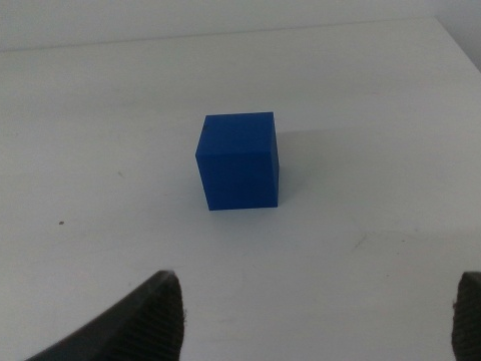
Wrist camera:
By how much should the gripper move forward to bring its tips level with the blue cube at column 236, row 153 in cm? ~18.7 centimeters.
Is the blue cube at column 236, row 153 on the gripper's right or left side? Left.
